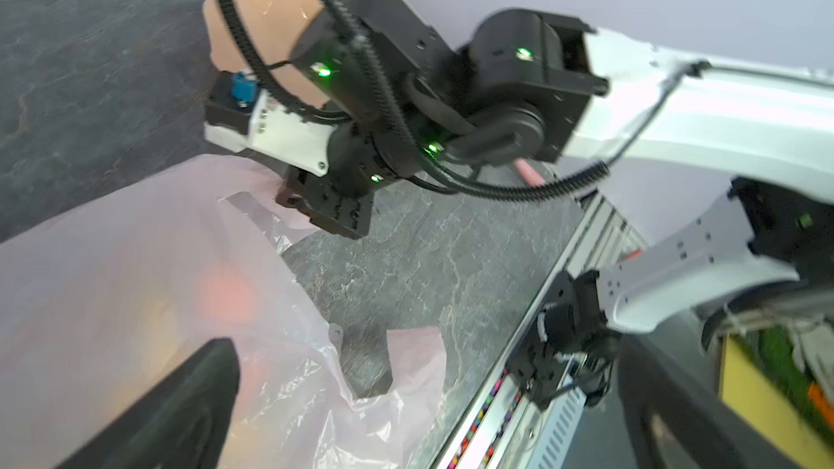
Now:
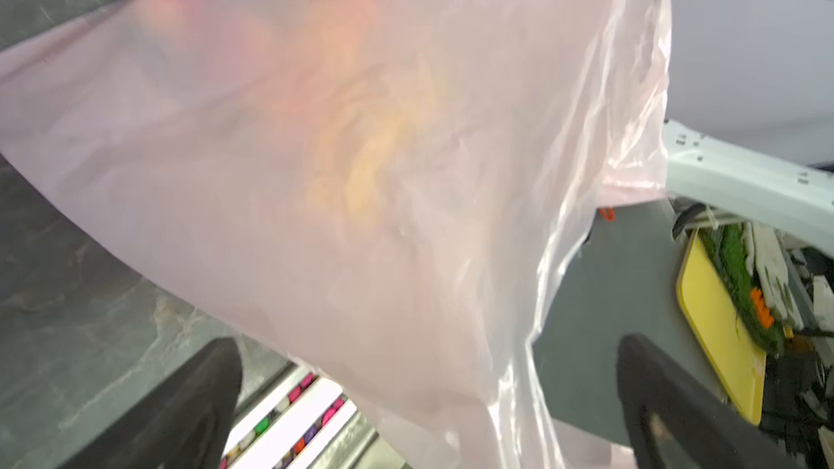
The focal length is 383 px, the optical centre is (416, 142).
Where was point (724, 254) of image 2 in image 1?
[765, 354]
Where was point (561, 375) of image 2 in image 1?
out of view
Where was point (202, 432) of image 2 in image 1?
on the gripper
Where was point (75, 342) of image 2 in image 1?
out of view
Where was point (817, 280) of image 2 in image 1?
out of view
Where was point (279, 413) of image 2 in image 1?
out of view
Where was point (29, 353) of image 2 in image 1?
out of view
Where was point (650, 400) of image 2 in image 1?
on the gripper
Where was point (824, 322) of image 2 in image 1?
out of view
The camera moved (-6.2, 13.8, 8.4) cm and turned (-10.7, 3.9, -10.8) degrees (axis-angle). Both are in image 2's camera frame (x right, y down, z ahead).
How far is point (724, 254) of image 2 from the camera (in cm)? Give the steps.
Match in image 1: (765, 354)
Lens distortion: small, but non-square pixels can throw off triangulation
Depth by eye ≈ 73.7 cm
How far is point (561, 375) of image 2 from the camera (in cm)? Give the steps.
Match in image 1: out of view, so can't triangulate
Depth by eye ≈ 44.6 cm
